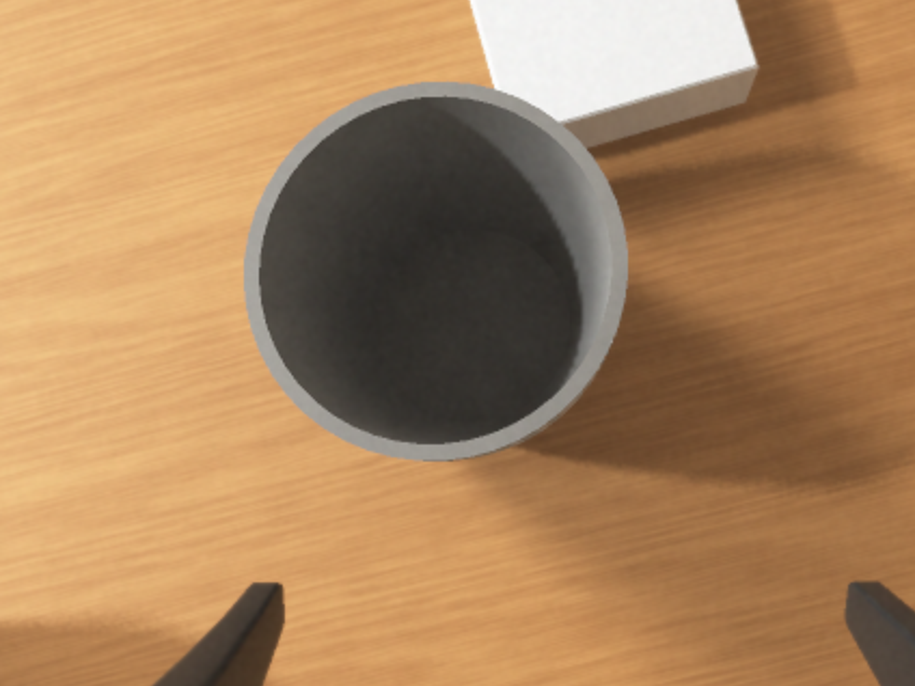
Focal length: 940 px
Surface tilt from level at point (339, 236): 81 deg
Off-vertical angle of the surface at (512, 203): 13 deg
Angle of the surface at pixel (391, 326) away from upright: 90 deg
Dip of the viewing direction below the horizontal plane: 77 deg
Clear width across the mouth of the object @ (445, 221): 8 cm
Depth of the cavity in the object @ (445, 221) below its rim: 7 cm
